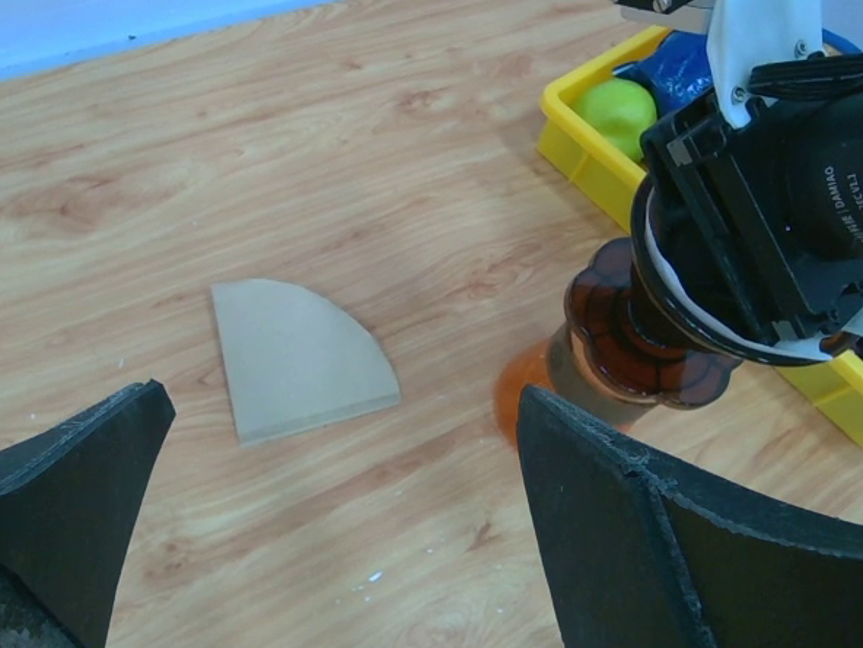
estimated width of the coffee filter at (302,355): 4 in
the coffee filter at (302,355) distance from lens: 17 in
